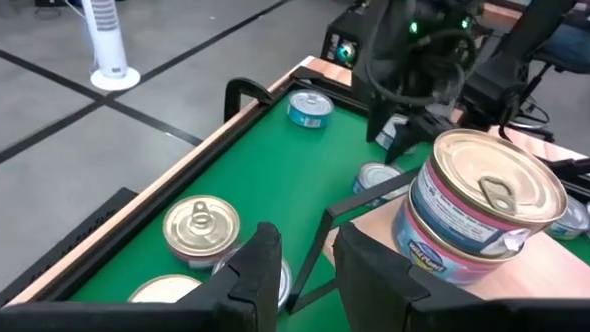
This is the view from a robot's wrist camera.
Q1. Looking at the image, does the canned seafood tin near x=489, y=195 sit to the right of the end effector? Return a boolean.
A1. True

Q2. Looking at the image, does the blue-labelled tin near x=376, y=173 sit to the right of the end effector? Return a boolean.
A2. True

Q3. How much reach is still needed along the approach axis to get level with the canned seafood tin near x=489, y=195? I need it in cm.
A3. 8.8

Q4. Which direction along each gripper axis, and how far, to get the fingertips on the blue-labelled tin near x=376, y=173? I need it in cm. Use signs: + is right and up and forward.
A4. 14.6, -10.4, 38.8

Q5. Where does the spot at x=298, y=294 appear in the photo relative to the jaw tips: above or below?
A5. Below

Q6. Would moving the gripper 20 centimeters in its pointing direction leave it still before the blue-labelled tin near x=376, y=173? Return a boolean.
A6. True

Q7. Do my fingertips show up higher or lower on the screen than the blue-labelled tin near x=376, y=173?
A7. Lower

